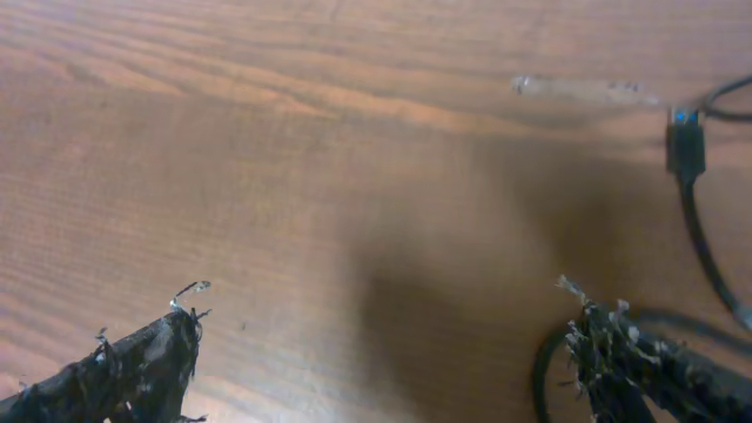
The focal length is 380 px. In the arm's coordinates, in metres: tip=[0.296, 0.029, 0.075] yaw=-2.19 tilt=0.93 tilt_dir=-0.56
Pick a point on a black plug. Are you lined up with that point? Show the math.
Black plug: at (684, 148)
Going straight down, the gripper lands at: (386, 378)
Offset right in the image ≈ 0.158 m
Offset up in the image ≈ 0.111 m
Image right, in the arm's axes = (cos(yaw), sin(yaw)) = (cos(-2.19), sin(-2.19)) = (-0.580, -0.814)
Image up, in the arm's axes = (-sin(yaw), cos(yaw)) = (0.814, -0.580)
Move = offset right × image right + offset up × image up = 0.158 × (-0.580, -0.814) + 0.111 × (0.814, -0.580) = (-0.001, -0.193) m
Target = tip + move = (0.296, 0.029) + (-0.001, -0.193) = (0.295, -0.164) m
Distance to move = √((-0.001)² + (-0.193)²) = 0.193 m
Lined up (within 0.02 m)? 0.193 ≥ 0.02, so no
